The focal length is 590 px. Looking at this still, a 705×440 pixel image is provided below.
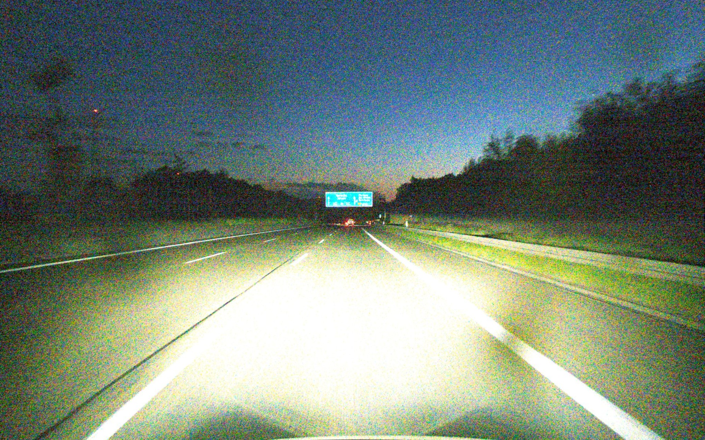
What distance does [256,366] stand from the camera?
6160 millimetres

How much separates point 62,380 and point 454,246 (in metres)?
25.9

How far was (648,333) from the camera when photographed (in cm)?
826

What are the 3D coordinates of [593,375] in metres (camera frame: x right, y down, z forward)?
(2.40, 1.55, 6.05)

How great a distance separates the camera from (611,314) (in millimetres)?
9902

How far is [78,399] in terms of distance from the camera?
4.93 metres

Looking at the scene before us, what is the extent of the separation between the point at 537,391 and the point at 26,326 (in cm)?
667

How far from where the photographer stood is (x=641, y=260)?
11658mm

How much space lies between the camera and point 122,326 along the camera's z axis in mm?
8228

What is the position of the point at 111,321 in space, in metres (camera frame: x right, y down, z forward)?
(-3.55, 1.45, 8.53)

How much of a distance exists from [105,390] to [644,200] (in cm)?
1574

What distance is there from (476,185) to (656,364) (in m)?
33.0

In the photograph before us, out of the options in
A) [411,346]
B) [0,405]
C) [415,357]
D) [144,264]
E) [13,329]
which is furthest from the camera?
[144,264]

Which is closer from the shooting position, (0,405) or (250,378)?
(0,405)

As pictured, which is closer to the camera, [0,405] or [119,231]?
[0,405]

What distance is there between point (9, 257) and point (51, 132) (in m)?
7.78

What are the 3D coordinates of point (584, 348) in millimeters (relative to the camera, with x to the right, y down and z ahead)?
(2770, 1542, 7248)

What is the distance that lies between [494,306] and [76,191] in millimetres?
19463

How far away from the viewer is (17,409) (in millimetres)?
4657

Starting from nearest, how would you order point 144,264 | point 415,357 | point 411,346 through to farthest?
point 415,357
point 411,346
point 144,264

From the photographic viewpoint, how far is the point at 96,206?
88.6ft

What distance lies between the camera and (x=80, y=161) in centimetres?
2411
